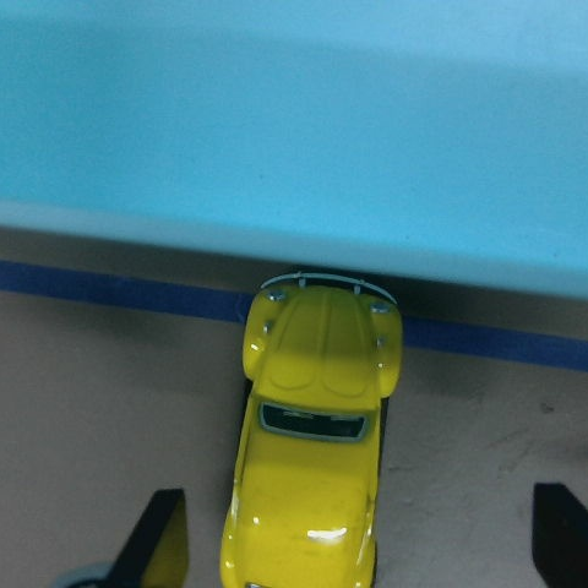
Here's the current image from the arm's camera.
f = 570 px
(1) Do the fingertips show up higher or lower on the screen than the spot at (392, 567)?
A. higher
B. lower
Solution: A
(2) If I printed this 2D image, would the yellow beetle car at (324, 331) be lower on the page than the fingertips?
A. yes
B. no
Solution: B
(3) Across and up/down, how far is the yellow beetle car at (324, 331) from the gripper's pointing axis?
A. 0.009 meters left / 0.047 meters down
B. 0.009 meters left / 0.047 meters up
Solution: B
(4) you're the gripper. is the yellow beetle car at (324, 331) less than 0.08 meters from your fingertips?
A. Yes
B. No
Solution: A
